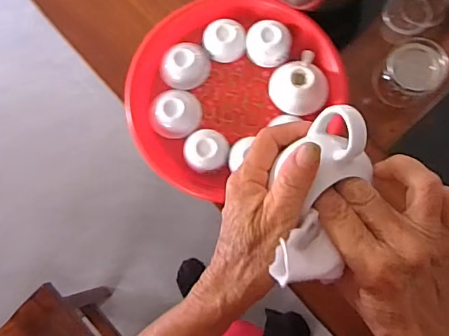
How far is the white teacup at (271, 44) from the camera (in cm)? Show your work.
Endpoints: (269, 19), (269, 68)
Real span ≈ 6.0 cm
Apparent span = 68 - 19 = 49 px
Focal length ≈ 490 px
Distance = focal length × real span / apparent span = 490 × 6.0 / 49 = 60.0 cm
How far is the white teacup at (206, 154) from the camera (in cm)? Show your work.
Endpoints: (182, 151), (229, 151)
Real span ≈ 5.6 cm
Apparent span = 229 - 182 = 47 px
Distance = focal length × real span / apparent span = 490 × 5.6 / 47 = 58.4 cm
